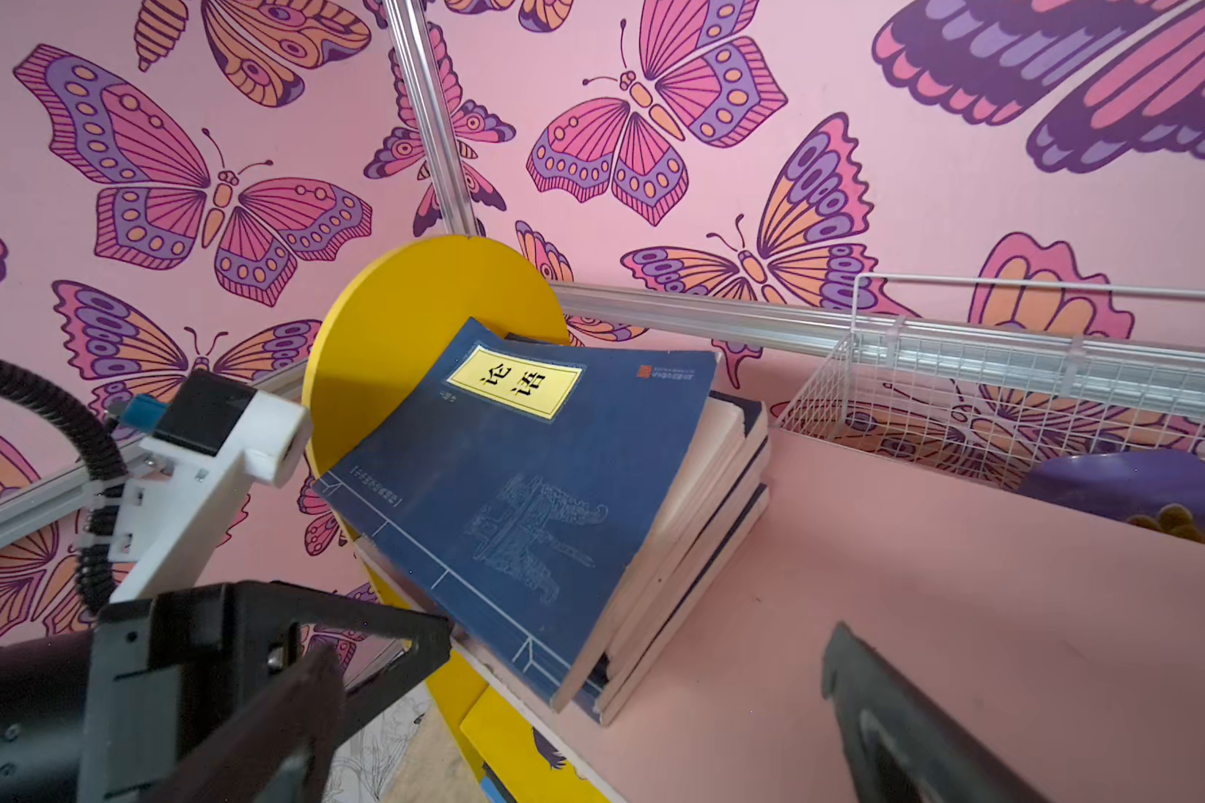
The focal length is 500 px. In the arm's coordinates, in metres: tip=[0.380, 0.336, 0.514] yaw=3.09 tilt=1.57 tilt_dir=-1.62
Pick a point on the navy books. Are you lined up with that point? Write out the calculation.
Navy books: pixel (502, 493)
Where the gripper would land if lowered straight down: below the image
Gap right in the image: about -0.043 m
Gap up in the image: about 0.120 m
Image right, in the arm's axes = (cos(yaw), sin(yaw)) = (cos(3.09), sin(3.09)) = (-0.999, 0.052)
Image up, in the arm's axes = (-sin(yaw), cos(yaw)) = (-0.052, -0.999)
Move = gap right * image right + gap up * image up = -0.043 * (-0.999, 0.052) + 0.120 * (-0.052, -0.999) = (0.037, -0.122) m
Target = tip + move = (0.380, 0.336) + (0.037, -0.122) = (0.417, 0.214) m
Length of the move = sqrt(0.037^2 + (-0.122)^2) = 0.127 m
Lined up (within 0.02 m)? 0.127 >= 0.02, so no
